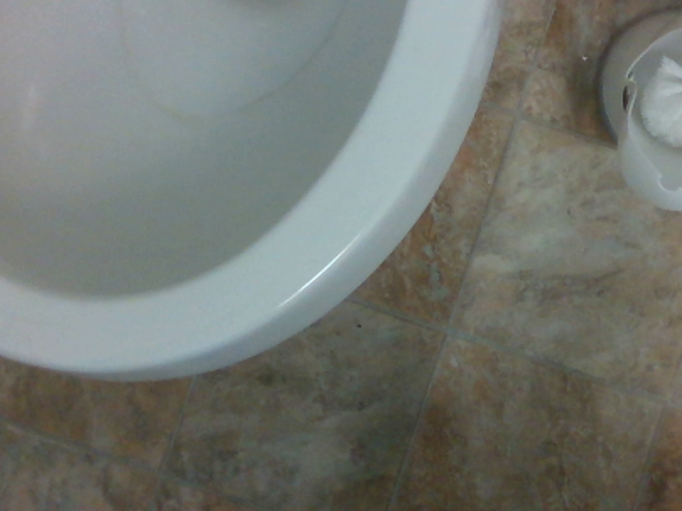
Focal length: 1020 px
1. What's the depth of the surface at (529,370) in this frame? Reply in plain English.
Roughly 0.893 m from the viewpoint.
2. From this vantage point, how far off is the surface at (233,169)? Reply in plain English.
Its depth is about 0.671 m.
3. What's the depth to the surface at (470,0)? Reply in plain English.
Estimated at 0.516 m.
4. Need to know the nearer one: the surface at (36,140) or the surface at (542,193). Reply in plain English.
It looks like the surface at (36,140) is nearer.
